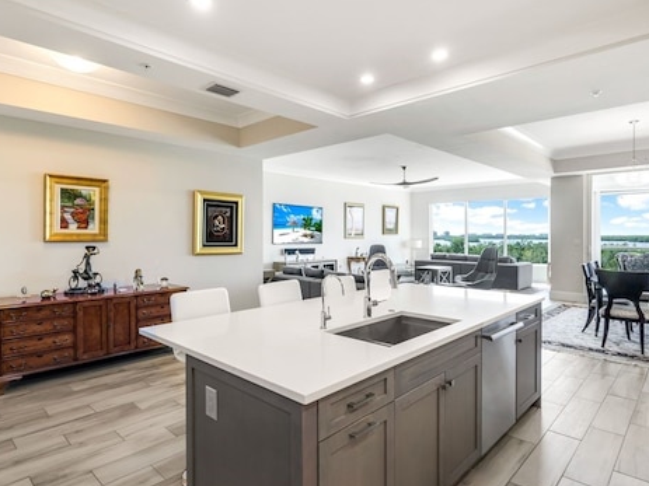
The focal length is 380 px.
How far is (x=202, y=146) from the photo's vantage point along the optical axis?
4809 mm

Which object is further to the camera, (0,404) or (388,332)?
(0,404)

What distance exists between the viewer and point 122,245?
4.35m

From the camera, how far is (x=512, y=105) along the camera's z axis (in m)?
3.45

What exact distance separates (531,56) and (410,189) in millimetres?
9717

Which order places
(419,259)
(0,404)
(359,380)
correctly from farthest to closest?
(419,259), (0,404), (359,380)

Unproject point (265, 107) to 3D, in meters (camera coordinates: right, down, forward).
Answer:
(-0.55, -1.26, 3.53)

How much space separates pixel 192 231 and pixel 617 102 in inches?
184

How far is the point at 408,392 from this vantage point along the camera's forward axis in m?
1.68

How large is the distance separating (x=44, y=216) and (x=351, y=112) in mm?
3267

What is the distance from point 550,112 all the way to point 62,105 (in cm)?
461

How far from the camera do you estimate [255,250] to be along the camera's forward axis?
5.65 metres

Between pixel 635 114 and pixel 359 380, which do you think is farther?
pixel 635 114

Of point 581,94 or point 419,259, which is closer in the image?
point 581,94

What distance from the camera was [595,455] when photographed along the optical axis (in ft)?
8.00

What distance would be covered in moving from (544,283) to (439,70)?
8.81m

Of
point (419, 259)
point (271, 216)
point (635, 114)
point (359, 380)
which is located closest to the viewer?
point (359, 380)

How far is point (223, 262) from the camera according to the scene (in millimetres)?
5270

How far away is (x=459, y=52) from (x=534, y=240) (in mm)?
9002

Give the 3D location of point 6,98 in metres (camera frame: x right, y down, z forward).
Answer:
(-2.74, -1.24, 3.25)

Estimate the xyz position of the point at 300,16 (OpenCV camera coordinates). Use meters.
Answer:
(-0.15, -1.44, 2.43)

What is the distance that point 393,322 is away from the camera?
94.9 inches

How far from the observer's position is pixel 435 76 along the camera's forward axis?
127 inches
